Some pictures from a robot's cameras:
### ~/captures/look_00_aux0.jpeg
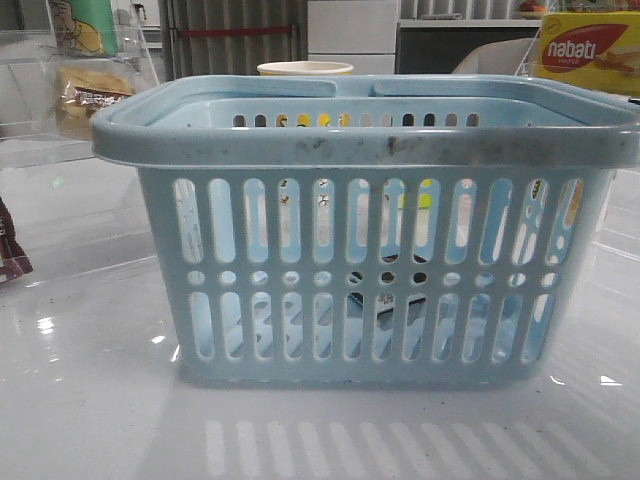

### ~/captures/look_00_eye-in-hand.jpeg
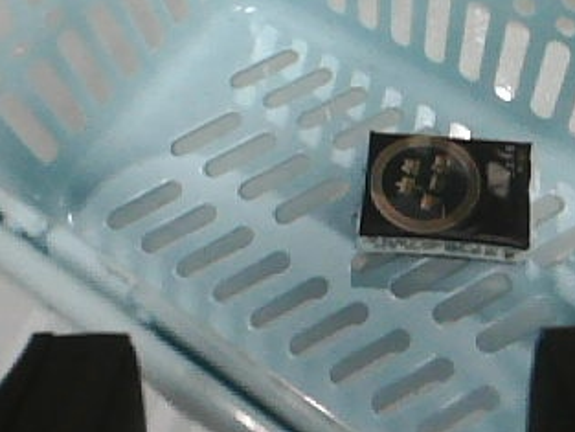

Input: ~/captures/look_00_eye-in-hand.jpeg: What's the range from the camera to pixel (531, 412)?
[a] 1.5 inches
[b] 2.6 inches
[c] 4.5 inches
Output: [c]
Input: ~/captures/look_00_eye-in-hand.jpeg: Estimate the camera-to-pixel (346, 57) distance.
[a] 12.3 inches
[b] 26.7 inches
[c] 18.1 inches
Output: [c]
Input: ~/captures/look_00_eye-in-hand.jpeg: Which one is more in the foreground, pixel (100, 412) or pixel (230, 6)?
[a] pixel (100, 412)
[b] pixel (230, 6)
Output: [a]
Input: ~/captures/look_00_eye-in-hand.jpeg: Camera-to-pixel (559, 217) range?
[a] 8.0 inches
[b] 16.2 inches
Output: [b]
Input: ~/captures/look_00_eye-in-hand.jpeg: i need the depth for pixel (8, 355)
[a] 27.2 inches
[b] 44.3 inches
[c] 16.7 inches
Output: [c]
